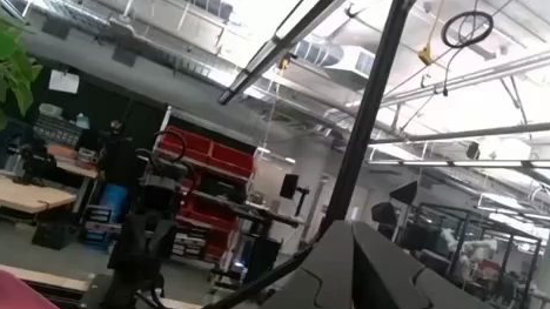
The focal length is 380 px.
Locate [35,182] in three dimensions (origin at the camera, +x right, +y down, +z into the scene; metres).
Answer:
(-1.506, 0.184, 2.568)

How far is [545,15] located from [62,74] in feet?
18.079

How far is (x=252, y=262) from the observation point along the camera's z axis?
4644 mm

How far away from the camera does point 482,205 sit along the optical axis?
210.86 inches

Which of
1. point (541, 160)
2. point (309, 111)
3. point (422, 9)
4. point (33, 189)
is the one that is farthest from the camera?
point (309, 111)

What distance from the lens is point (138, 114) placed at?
5.403 metres

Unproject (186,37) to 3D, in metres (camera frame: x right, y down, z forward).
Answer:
(-1.135, -1.519, 5.176)

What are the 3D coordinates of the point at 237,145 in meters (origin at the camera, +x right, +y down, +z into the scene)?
(-0.532, -0.132, 5.744)

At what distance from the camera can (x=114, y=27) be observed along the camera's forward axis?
17.650ft

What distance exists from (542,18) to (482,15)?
0.928 metres

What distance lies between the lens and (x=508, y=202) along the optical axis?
206.45 inches

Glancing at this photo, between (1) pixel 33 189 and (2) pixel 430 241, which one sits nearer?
(1) pixel 33 189

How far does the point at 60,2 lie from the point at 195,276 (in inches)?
154.26

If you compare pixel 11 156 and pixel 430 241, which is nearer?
pixel 11 156

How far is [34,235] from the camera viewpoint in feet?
6.839

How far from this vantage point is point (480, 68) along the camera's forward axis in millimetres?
3837

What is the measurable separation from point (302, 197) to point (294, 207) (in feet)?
0.641

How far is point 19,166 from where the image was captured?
8.150ft

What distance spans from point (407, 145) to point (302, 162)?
5.470 ft

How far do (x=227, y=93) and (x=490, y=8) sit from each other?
12.055 ft

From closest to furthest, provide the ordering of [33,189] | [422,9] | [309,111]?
[33,189] → [422,9] → [309,111]

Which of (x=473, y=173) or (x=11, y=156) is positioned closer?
(x=11, y=156)

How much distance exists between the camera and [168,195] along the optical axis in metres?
0.649
